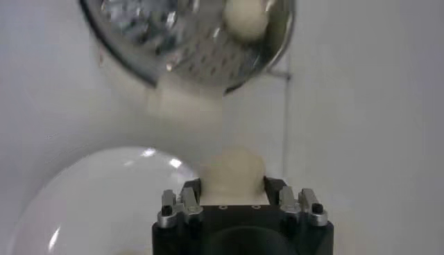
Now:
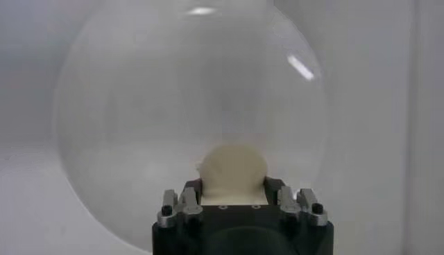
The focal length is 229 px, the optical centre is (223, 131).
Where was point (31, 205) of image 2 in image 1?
out of view
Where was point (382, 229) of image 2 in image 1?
out of view
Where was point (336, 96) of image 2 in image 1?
hidden
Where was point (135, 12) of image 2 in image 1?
[90, 166]
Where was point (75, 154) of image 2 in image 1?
out of view
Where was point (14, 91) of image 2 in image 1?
out of view
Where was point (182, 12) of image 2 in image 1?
[121, 164]
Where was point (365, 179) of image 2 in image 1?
out of view
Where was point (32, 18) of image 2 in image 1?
[16, 165]
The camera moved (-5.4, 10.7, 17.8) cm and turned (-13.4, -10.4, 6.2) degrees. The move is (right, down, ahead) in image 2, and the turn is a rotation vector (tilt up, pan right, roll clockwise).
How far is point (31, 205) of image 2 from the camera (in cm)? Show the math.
Same point in image 1: out of view, so can't triangulate
Estimated depth ≈ 23.7 cm
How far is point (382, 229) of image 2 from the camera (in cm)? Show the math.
Same point in image 1: out of view, so can't triangulate
Estimated depth ≈ 38.1 cm
